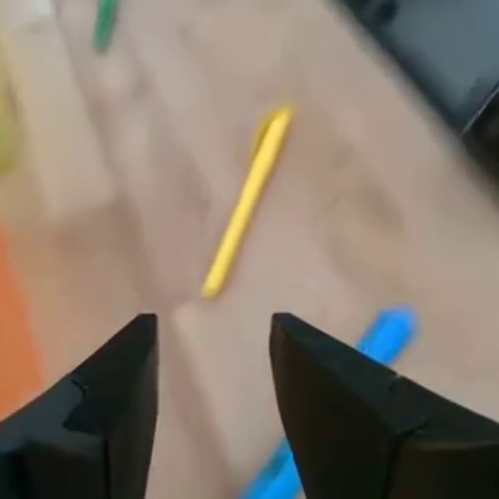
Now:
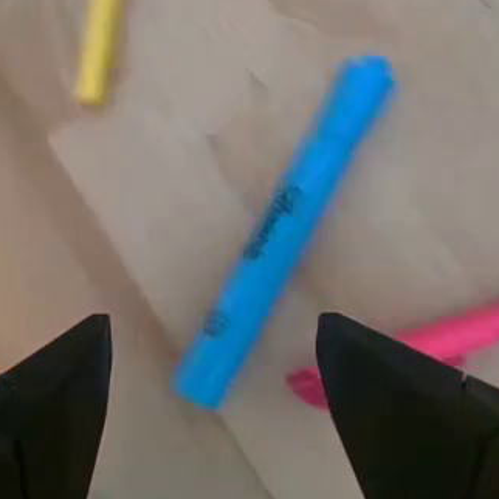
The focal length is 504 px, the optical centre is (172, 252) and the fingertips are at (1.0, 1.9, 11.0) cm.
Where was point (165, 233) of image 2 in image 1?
[244, 393]
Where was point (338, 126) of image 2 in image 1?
[375, 350]
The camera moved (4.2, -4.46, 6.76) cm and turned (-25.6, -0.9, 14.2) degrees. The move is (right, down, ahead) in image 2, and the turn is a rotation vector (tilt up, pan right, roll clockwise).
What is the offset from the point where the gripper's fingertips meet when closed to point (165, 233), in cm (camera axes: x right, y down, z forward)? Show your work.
Match in image 1: (244, 393)
Lens distortion: small
Without the rotation = (244, 393) rotated by (25.6, 0.9, -14.2) degrees = (255, 143)
Shift in x = 255 - 165 = 90 px
Pixels from centre = 255 - 172 = 83 px
Depth = (focal length * move right - pixels from centre * move ahead) / shift = (504 * 4.2 - 83 * 6.76) / 90 = (2116.8 - 561.08) / 90 = 1555.72 / 90 = 17.3 cm
Right of the camera = (x - centre x) * depth / focal length = (165 - 172) * 17.3 / 504 = -0.2 cm
Down from the camera = (y - centre y) * depth / focal length = (233 - 252) * 17.3 / 504 = -0.7 cm
Offset = (right, down, depth) - fingertips = (-0.2, -0.7, 17.3) - (1.0, 1.9, 11.0) = (-1.2, -2.6, 6.3) cm
Would closing now pinch that exact spot? no
